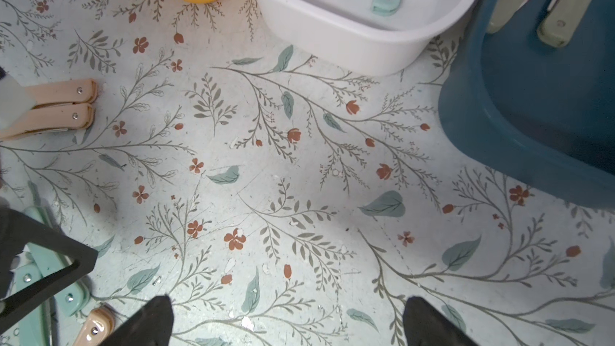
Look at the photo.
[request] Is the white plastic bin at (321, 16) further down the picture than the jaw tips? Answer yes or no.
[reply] No.
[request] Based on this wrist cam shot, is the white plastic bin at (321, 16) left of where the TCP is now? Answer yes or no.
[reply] No.
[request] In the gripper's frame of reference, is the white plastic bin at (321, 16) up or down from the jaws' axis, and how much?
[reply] Up: 10.1 cm.
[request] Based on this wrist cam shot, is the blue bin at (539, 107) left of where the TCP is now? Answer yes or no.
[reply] No.
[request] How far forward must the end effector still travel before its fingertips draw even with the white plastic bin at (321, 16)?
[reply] Around 10.9 cm.
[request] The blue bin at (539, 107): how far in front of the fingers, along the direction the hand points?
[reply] Around 12.7 cm.
